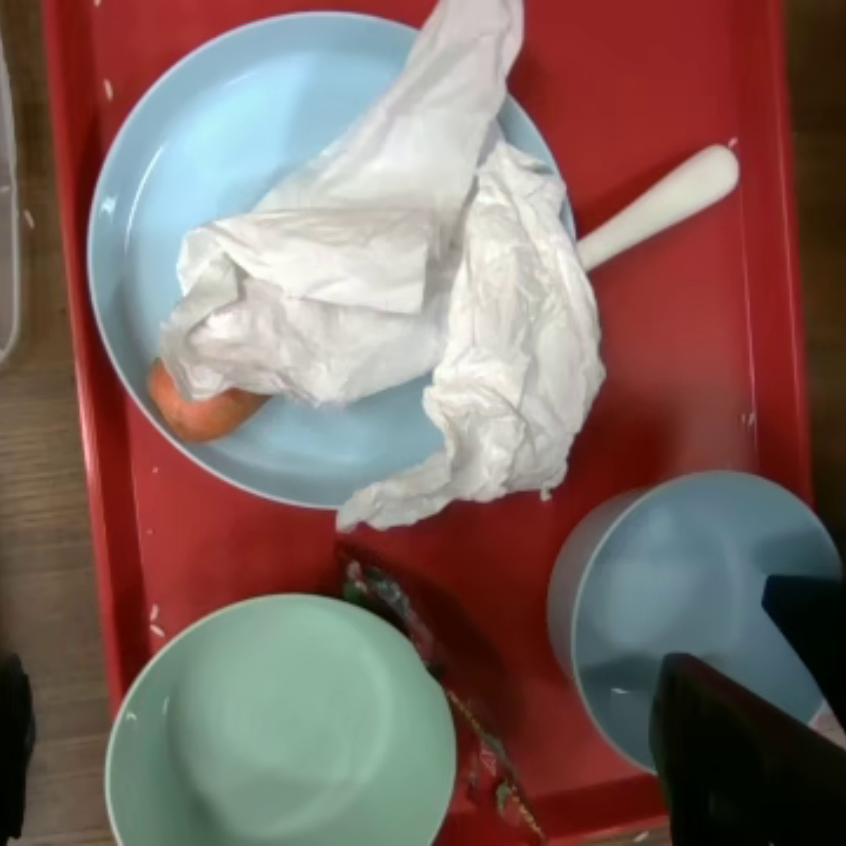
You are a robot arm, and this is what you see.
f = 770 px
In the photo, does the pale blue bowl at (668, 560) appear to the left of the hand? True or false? false
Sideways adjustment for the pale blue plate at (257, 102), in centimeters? Approximately 3.5 cm left.
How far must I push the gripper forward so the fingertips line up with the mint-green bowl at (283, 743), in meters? Looks like 0.144 m.
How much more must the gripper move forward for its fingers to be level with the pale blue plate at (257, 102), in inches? It's 9.6 in.
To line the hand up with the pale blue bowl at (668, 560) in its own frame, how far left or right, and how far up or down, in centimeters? Go 13.6 cm right and 12.2 cm down.
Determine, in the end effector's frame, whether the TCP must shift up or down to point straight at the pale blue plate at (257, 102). Move the gripper up.
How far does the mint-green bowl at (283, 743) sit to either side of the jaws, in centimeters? Approximately 2.6 cm left.
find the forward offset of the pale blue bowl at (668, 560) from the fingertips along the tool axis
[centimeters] 19.4 cm more.
